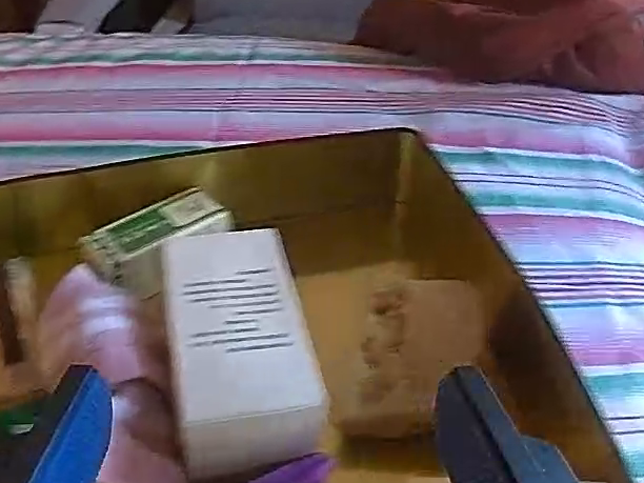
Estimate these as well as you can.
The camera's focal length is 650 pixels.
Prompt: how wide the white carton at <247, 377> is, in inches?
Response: 2.0 inches.

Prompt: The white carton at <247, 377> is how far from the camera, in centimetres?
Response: 22.1 centimetres.

